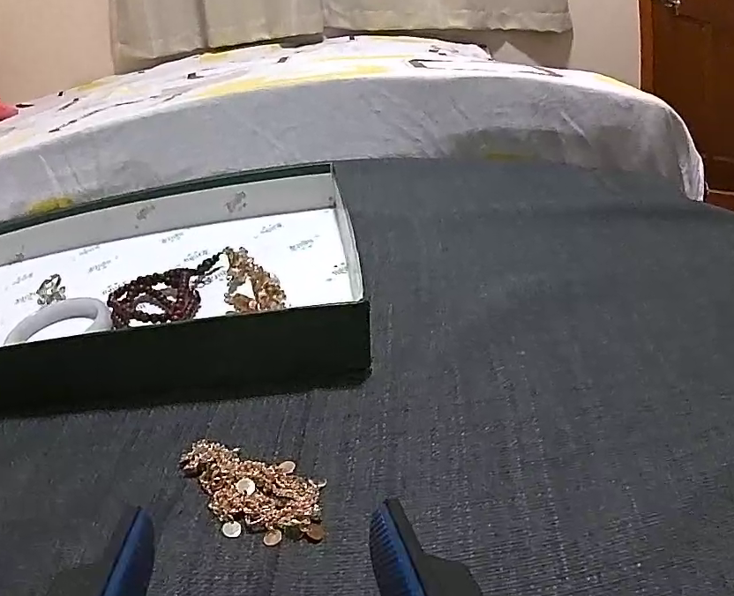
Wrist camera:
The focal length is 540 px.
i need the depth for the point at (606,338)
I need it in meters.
Somewhere near 0.252 meters.
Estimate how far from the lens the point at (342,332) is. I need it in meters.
It's roughly 0.224 meters from the lens.
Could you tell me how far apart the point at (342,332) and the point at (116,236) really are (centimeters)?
Around 26.5 centimeters.
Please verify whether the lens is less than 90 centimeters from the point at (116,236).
yes
